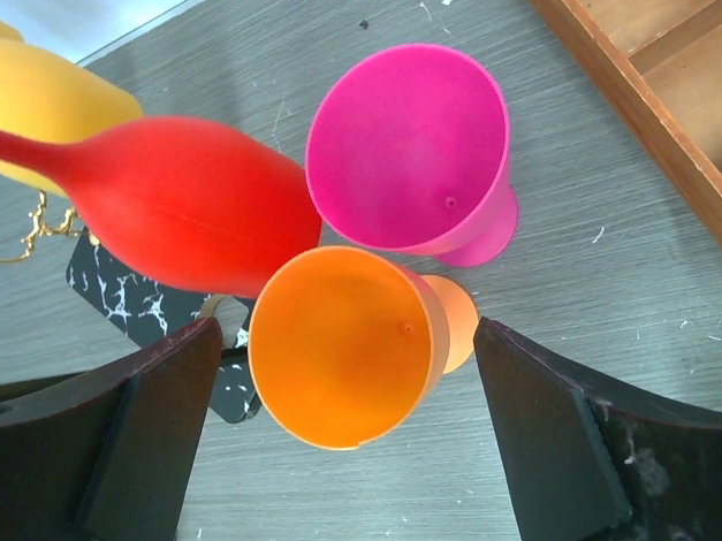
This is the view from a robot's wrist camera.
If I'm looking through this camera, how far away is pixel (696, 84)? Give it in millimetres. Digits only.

279

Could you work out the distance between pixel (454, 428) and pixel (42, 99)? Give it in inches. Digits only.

12.8

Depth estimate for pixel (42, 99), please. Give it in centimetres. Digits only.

23.6

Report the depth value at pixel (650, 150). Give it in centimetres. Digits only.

28.3

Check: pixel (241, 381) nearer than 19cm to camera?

No

